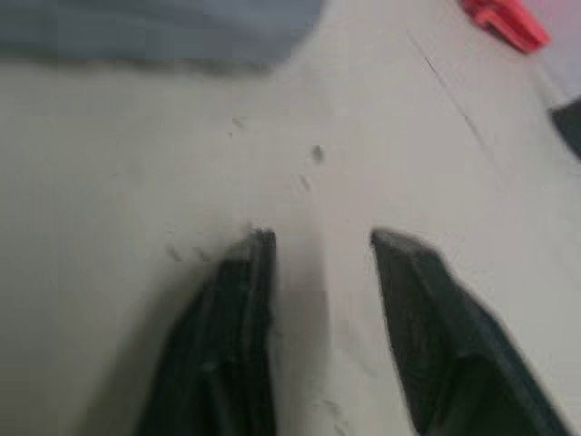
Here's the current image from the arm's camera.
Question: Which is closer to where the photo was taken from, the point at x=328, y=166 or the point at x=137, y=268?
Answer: the point at x=137, y=268

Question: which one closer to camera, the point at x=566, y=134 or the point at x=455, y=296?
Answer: the point at x=455, y=296

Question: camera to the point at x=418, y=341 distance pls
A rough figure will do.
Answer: 69 millimetres

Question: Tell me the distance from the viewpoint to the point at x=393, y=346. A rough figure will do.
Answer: 84 millimetres

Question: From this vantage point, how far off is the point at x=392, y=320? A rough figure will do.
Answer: 84 millimetres

